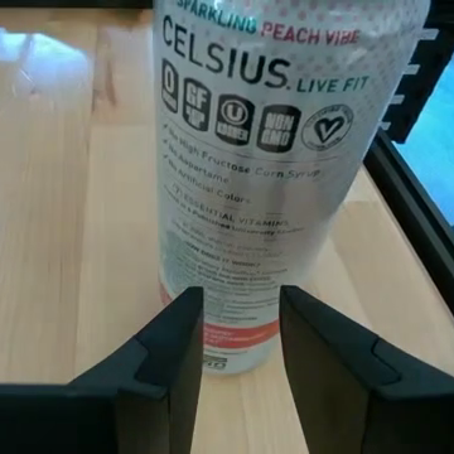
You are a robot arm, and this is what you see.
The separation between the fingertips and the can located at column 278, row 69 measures 2.3 inches.
